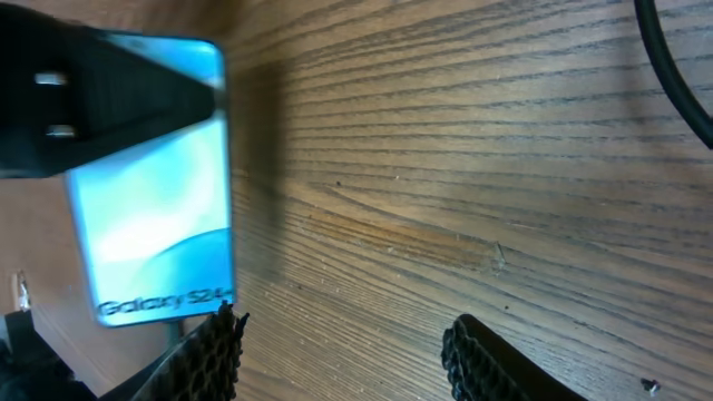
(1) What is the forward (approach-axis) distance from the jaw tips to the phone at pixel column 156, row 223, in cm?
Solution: Approx. 10.0 centimetres.
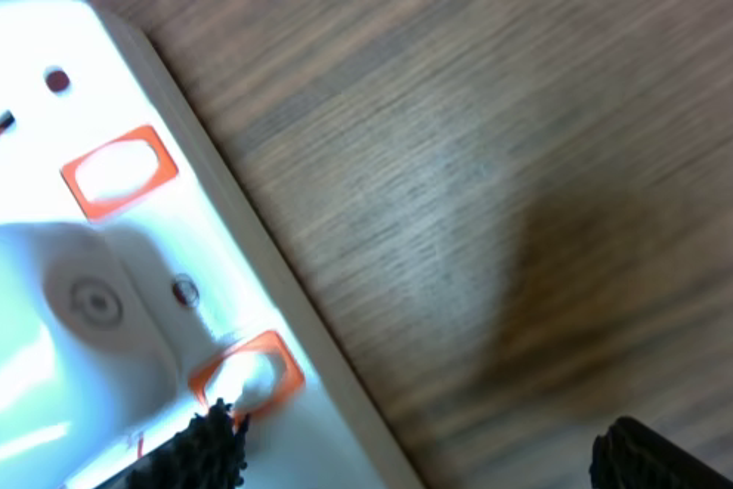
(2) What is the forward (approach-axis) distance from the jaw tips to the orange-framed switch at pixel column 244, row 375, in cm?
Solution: Approx. 1.3 centimetres.
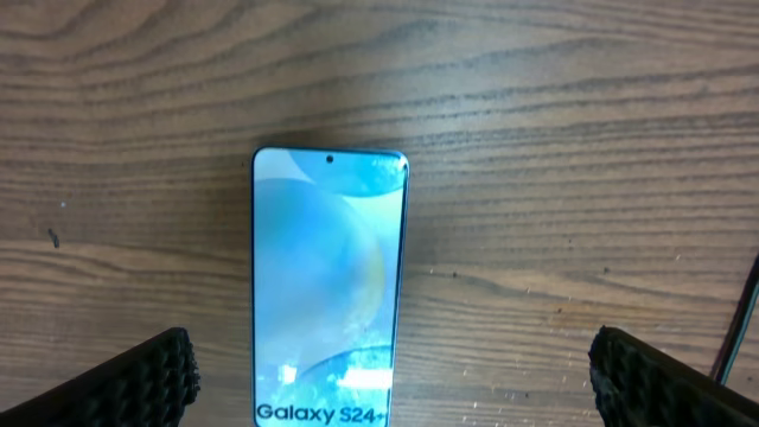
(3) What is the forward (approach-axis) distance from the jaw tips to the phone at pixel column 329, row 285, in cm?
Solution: Approx. 9.0 centimetres.
